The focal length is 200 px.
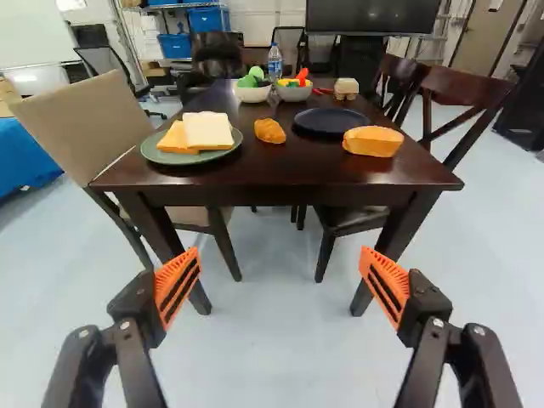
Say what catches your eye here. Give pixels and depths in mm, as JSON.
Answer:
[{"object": "worktop", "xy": [289, 170], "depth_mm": 459}, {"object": "croissant", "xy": [271, 131], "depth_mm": 555}, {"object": "green plate", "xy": [219, 155], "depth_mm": 476}, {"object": "empty plate", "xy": [327, 121], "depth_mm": 687}]

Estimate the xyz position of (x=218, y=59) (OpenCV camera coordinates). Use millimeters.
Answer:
(-807, -2028, 2656)

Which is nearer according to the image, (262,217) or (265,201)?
(265,201)

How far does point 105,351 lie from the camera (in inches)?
4.03

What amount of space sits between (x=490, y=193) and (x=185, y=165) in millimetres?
2173

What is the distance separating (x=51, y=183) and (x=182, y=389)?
2.18 meters

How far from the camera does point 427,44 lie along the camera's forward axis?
3535mm

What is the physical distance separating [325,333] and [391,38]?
4727 millimetres

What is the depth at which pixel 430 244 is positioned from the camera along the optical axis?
3.864 ft

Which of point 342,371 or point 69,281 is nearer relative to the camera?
point 342,371

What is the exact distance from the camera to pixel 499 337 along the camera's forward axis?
81.3 cm

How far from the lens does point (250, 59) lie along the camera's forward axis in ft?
3.97

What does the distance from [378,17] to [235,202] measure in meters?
3.87

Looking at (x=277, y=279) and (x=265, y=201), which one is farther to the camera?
(x=277, y=279)

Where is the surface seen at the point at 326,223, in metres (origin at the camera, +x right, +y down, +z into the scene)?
(0.177, 0.045, 0.762)

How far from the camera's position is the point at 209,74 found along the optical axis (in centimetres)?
272.2

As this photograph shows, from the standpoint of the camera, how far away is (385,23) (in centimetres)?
280.3

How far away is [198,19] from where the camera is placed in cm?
260.6
